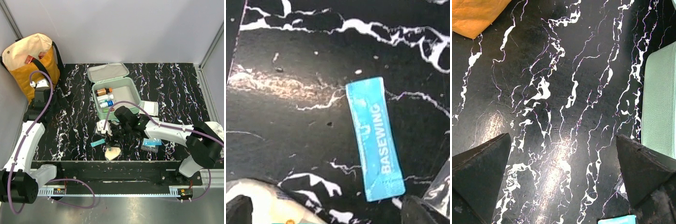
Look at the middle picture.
The longest visible dimension of the flat blue sachet at (375, 139) is 77 millimeters.
Measured across, the flat blue sachet at (375, 139) comes to 22 millimeters.
